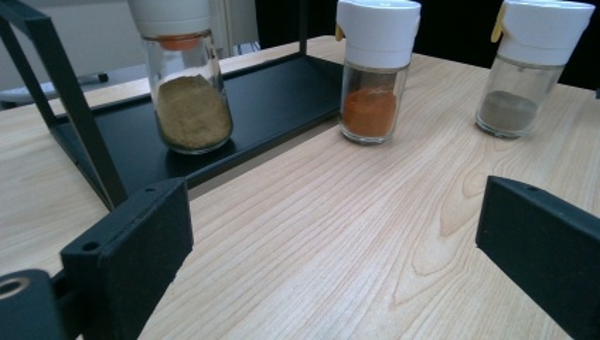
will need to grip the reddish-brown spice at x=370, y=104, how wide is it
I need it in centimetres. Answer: About 5.0 cm, judging by the image.
